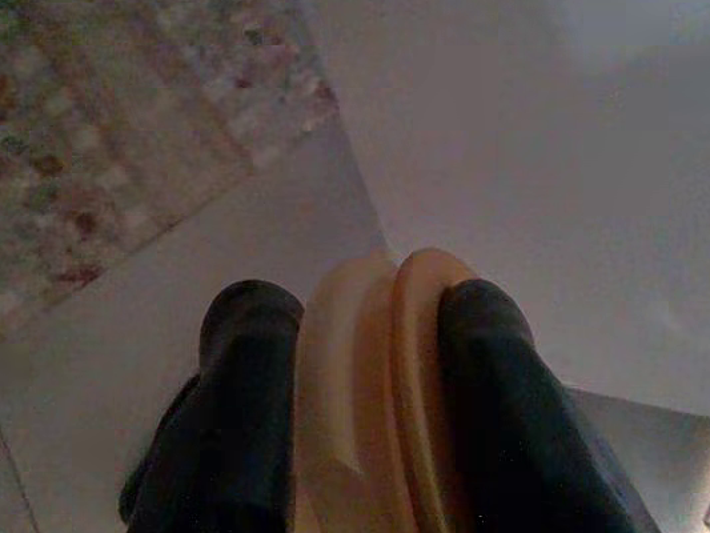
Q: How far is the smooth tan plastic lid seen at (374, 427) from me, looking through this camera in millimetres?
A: 65 mm
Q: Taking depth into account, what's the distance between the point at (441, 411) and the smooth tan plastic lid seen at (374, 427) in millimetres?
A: 9 mm
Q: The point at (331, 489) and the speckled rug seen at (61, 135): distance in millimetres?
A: 609 mm
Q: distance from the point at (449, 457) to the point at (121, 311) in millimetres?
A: 594 mm
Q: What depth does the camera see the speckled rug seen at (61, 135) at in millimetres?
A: 560 mm
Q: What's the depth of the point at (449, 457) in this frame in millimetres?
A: 64 mm
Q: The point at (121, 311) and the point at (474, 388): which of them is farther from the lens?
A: the point at (121, 311)
